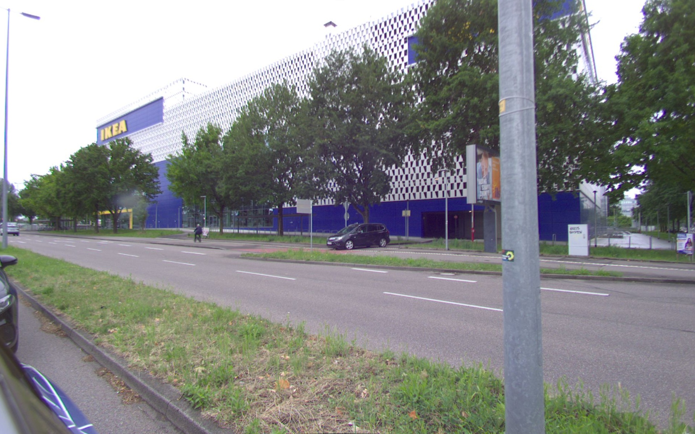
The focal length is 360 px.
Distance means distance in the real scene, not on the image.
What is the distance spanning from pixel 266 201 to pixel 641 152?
97.3 ft

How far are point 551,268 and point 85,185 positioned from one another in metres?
62.2

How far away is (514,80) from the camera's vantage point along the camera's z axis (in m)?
1.96

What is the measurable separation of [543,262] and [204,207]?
4151cm

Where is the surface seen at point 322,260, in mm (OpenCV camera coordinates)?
(-830, 1816, 15059)

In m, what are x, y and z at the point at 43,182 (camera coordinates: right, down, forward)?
(-61.08, -6.65, 74.01)

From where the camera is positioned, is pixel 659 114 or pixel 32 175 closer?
pixel 659 114

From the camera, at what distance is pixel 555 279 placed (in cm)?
1109

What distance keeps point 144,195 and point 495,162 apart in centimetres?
6030

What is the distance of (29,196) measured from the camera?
249 feet

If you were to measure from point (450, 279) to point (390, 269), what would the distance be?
9.61 ft

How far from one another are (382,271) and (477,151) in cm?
892

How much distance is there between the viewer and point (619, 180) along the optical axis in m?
20.9

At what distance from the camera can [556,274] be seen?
11.4 metres

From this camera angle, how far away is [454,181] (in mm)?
40867

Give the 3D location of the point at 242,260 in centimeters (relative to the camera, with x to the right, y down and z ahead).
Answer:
(-495, 215, 1803)

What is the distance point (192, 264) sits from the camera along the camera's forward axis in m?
15.1

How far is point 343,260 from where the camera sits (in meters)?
14.9

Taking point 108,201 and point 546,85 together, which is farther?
point 108,201

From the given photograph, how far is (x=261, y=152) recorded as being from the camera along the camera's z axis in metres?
34.7

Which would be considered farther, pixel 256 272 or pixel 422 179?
pixel 422 179

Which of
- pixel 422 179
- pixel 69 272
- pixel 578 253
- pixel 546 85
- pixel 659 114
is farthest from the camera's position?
pixel 422 179

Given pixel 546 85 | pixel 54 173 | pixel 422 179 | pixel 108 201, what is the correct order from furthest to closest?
pixel 54 173, pixel 108 201, pixel 422 179, pixel 546 85
